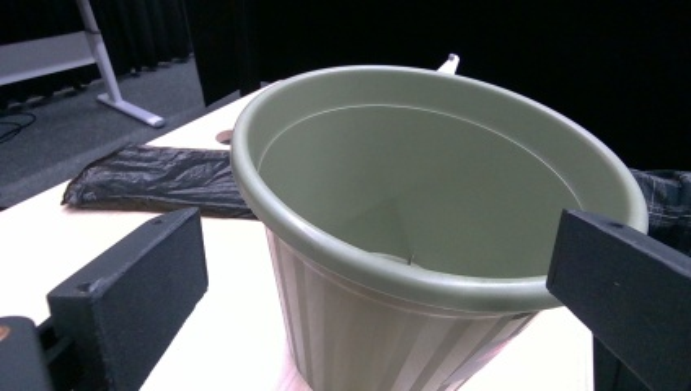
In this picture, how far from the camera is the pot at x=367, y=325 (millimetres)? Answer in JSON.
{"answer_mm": 160}
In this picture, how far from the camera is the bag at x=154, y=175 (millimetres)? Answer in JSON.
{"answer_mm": 447}
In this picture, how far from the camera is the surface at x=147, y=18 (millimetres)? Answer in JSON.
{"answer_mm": 2207}
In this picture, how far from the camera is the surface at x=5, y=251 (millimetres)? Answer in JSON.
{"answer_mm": 352}
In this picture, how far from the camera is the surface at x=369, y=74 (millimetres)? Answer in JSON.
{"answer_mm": 277}
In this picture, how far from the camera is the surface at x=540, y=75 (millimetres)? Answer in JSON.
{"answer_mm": 850}
